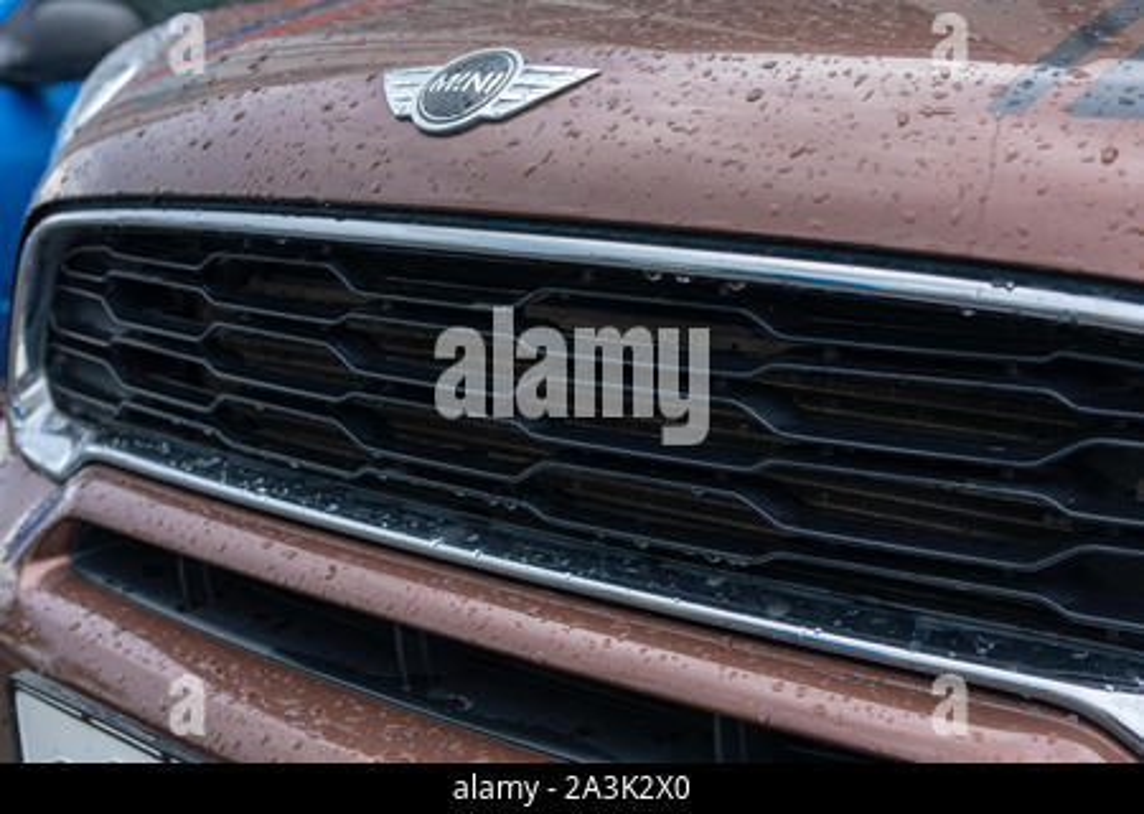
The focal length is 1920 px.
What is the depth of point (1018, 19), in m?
0.847
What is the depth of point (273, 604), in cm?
103.9
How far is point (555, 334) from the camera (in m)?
0.905
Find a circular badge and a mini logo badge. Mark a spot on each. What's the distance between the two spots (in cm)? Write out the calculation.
Circular badge: pixel (466, 90), depth ≈ 92.1 cm
Mini logo badge: pixel (474, 90), depth ≈ 91.7 cm
Offset in the image plane ≈ 0.4 cm
Depth offset = 92.1 - 91.7 = 0.4 cm
Total distance = √(offset in the image plane² + depth offset²) = √(0.4² + 0.4²) = 0.6 cm
